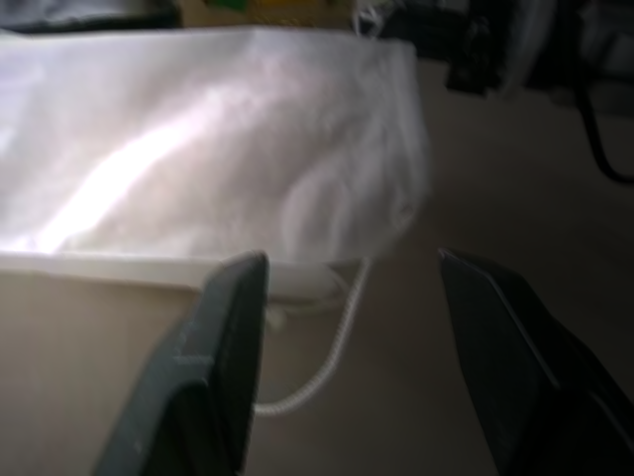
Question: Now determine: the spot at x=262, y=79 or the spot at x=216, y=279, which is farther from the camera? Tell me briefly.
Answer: The farther one is the spot at x=262, y=79.

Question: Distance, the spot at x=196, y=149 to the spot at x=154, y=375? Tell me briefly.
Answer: Approximately 3.8 inches.

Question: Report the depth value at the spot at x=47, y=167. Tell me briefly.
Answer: Around 5.6 inches.

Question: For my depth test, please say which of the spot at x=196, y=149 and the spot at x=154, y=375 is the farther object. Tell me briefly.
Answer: The spot at x=196, y=149, by depth.

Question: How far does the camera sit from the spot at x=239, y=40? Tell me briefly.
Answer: Roughly 6.6 inches.

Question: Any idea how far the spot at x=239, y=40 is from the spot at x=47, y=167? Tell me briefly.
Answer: approx 3.6 inches

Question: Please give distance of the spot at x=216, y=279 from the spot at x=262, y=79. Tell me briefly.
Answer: 4.2 inches

